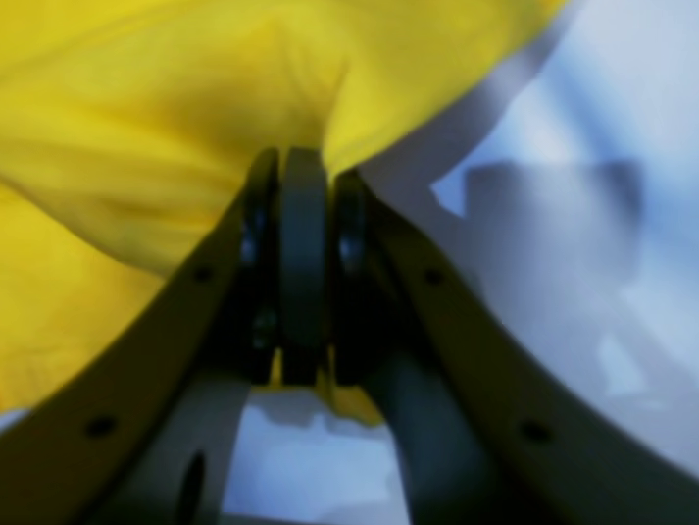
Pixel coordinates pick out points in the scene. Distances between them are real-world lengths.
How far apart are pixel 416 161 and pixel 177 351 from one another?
0.096 m

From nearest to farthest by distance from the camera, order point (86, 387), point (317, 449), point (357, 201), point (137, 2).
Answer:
point (86, 387), point (357, 201), point (137, 2), point (317, 449)

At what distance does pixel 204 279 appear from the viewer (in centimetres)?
8.4

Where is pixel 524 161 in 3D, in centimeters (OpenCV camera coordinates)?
(4.5, -2.6, 14.2)

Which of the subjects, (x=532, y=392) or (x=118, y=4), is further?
(x=118, y=4)

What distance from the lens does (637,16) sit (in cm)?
12.6

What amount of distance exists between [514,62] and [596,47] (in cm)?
1.9

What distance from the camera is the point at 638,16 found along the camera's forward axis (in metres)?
0.126

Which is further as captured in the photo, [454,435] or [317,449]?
[317,449]

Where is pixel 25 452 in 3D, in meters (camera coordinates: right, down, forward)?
(-0.032, 0.019, 0.052)

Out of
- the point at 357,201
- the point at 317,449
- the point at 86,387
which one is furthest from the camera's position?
the point at 317,449

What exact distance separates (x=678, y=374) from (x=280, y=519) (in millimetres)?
140

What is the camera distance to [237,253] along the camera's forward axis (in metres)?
0.087

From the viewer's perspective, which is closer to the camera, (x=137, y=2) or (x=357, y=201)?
(x=357, y=201)

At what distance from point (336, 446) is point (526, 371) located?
129 millimetres

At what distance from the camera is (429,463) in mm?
75

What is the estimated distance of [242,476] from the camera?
197 mm

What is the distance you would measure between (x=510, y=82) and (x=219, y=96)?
74 mm

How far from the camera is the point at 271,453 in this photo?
19.1 cm

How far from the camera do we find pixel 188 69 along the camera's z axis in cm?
13.3

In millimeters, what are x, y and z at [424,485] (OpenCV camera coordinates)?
(10, 31, 78)

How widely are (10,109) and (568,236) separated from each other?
15.9cm

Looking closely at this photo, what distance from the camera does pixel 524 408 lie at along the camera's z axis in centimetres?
6.3
